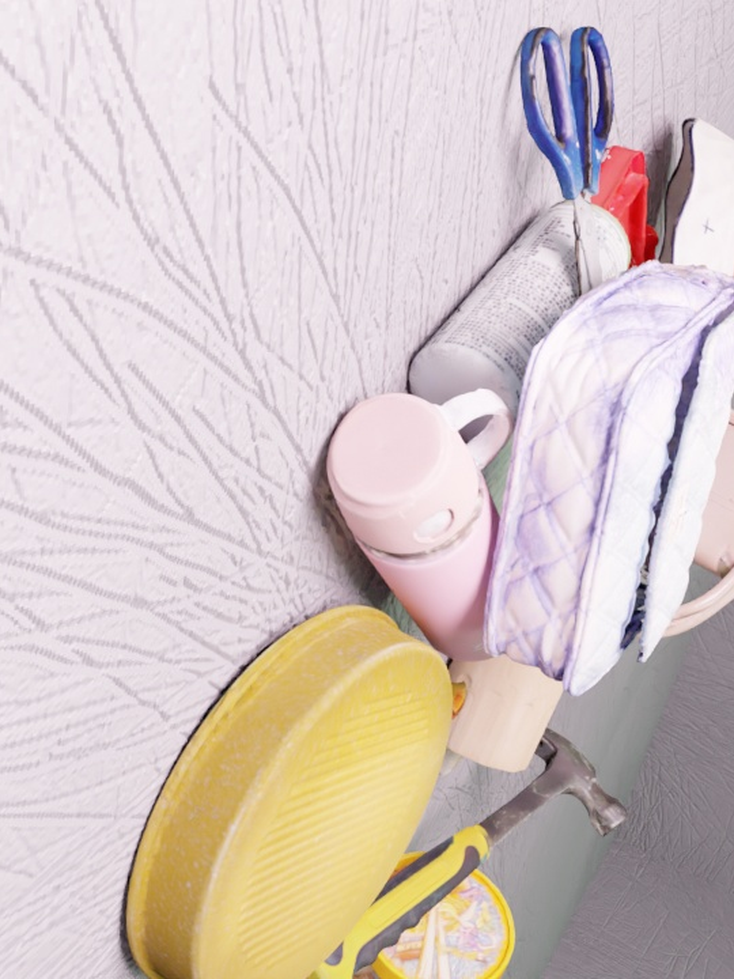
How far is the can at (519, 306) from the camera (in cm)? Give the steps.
Edges: (594, 204), (438, 404)
True size parallel to the image plane: about 12.7 cm
Size in the image = sqrt((594 - 438)^2 + (404 - 204)^2) = 254 px
Focal length: about 1250 px
Distance from the camera = focal length * true size / size in the image = 1250 * 12.7 / 254 = 62.5 cm
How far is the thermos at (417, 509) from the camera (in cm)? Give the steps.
Edges: (478, 388), (453, 660)
True size parallel to the image plane: about 13.3 cm
Size in the image = sqrt((478 - 453)^2 + (660 - 388)^2) = 273 px
Distance from the camera = focal length * true size / size in the image = 1250 * 13.3 / 273 = 60.9 cm
